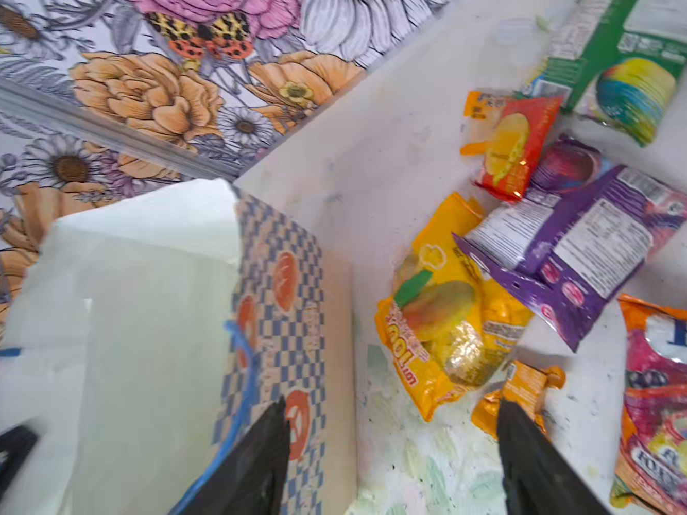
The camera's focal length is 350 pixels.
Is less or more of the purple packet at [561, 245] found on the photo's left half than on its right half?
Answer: less
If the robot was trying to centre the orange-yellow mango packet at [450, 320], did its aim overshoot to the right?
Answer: no
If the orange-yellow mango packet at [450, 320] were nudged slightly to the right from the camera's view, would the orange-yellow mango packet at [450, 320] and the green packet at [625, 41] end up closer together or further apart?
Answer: closer together
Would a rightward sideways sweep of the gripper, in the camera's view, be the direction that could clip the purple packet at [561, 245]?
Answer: yes
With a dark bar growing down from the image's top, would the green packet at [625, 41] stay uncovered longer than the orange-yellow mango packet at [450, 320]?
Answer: no
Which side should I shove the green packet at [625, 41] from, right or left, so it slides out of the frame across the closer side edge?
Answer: left
